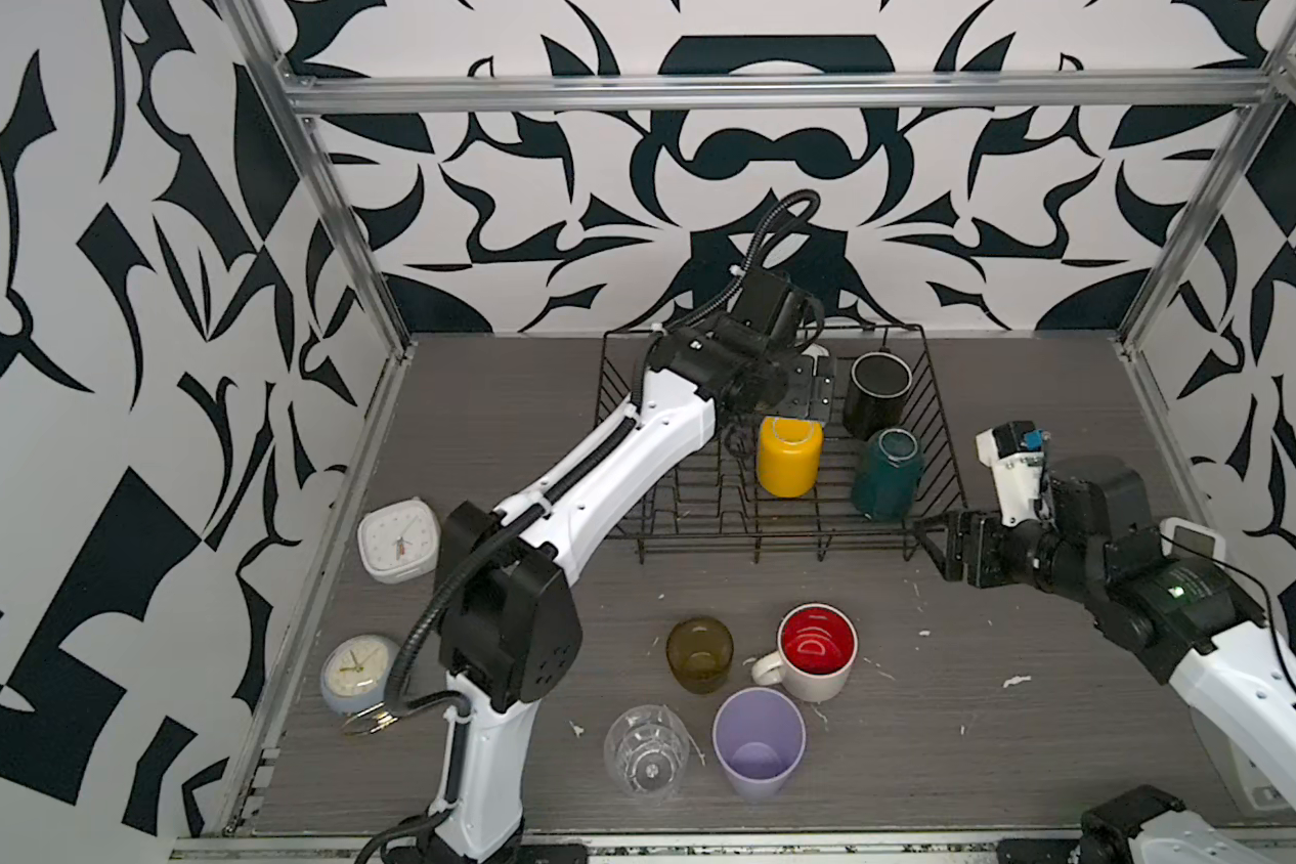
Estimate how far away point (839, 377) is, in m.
1.041
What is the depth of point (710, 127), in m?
1.013
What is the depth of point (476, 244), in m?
1.146
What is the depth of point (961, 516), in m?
0.688
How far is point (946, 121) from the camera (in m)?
1.007
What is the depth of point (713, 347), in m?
0.643
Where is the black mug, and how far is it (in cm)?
(880, 383), 101.8 cm
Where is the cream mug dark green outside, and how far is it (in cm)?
(892, 458), 92.1 cm
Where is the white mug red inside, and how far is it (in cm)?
(817, 649), 89.6 cm
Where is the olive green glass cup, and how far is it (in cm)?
(699, 652), 89.5 cm
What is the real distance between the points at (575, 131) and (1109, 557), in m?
0.809
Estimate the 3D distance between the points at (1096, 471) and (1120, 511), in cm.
3.3
